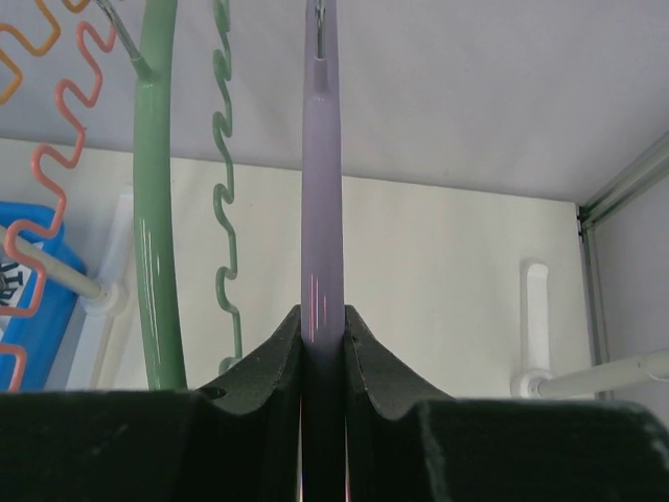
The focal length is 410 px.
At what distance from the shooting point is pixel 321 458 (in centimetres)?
10.1

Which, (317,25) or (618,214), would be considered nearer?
(317,25)

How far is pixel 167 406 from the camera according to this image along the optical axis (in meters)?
0.03

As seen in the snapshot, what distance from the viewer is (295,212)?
2.149ft

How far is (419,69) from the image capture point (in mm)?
481

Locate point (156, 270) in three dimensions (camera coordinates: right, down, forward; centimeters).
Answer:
(-5.4, 0.5, 12.4)

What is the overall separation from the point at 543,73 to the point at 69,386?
2.306 ft

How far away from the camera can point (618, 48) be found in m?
0.42

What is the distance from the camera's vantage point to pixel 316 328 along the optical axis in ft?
0.36

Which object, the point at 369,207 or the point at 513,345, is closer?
the point at 513,345

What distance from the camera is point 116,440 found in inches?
1.22

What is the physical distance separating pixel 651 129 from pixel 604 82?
11.4cm

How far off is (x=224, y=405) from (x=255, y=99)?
1.835ft

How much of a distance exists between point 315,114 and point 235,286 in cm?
50.8

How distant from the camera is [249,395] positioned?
0.231 feet

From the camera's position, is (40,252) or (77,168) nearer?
(40,252)

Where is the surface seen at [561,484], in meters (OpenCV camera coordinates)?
(0.016, 0.017, 0.029)
